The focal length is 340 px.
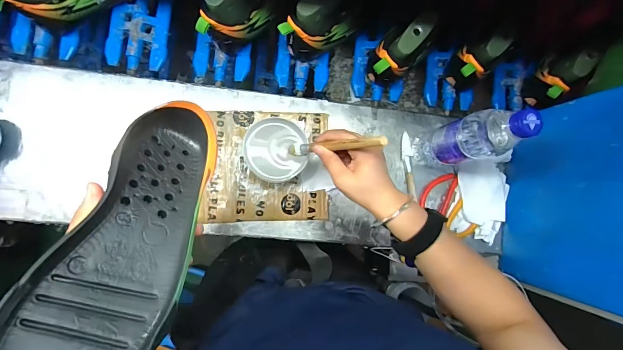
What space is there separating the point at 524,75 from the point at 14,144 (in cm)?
91.9

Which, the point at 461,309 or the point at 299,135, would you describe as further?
the point at 299,135

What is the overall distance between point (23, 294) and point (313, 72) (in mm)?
525

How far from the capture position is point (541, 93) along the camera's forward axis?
2.084ft

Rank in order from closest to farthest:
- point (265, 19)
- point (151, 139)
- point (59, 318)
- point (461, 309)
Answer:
point (59, 318)
point (151, 139)
point (461, 309)
point (265, 19)

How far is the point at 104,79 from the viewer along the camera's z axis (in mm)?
531

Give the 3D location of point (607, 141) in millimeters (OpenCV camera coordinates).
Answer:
(413, -47, 470)

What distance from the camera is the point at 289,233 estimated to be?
0.559m

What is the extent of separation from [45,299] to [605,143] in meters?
0.649

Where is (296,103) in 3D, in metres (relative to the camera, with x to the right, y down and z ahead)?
(-0.025, -0.122, 0.573)

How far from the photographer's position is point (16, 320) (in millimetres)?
204

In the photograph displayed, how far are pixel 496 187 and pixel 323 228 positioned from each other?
0.316 m

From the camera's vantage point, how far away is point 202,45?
592 mm

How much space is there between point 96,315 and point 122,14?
21.14 inches

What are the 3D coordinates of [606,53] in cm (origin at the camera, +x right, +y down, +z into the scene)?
(45.2, -18.7, 51.7)

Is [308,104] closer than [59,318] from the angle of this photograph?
No

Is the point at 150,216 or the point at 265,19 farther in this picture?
the point at 265,19

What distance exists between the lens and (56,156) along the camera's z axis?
20.98 inches

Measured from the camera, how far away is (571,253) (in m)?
0.536

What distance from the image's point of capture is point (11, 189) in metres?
0.511

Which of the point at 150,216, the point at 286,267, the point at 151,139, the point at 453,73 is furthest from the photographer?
the point at 453,73

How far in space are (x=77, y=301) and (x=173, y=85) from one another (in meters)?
0.399

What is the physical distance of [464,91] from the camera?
2.197 ft
